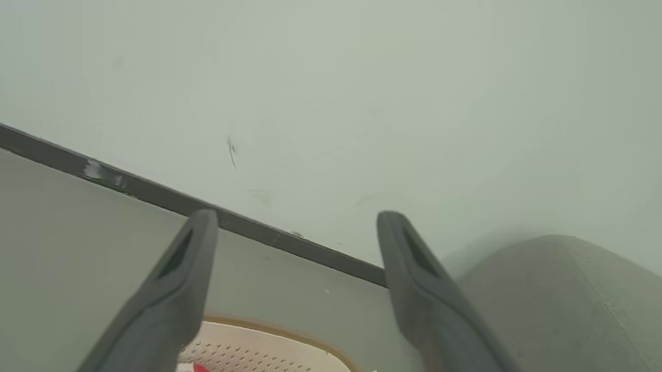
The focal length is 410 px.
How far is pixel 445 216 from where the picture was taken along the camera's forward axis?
777mm

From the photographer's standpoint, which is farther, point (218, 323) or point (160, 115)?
point (160, 115)

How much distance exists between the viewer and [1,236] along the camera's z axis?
52.2cm

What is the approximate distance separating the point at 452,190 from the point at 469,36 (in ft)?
0.906

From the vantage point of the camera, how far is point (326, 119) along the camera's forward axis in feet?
2.068

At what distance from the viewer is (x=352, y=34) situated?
1.806 ft

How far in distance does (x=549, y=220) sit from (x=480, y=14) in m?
0.435

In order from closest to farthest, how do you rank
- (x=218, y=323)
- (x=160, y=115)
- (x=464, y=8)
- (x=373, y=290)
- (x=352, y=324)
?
(x=218, y=323), (x=464, y=8), (x=160, y=115), (x=352, y=324), (x=373, y=290)

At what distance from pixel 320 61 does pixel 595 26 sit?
1.231 ft

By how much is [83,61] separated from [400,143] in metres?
0.486

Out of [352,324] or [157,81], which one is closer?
[157,81]

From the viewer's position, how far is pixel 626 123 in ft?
2.171

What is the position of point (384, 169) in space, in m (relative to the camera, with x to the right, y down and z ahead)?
(0.089, -0.027, 0.699)

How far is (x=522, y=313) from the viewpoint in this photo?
68.0cm

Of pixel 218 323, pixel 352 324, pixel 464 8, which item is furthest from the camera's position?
pixel 352 324

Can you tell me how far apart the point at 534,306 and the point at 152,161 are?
654mm

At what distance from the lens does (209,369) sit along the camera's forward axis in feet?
1.601

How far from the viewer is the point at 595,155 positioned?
0.700 m

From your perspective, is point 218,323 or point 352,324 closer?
point 218,323

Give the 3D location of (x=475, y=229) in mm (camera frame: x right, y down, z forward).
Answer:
(274, 83, 804)

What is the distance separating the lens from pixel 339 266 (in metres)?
0.844

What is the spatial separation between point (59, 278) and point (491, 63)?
0.664m

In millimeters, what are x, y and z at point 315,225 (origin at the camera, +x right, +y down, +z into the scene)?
(-30, 74, 776)
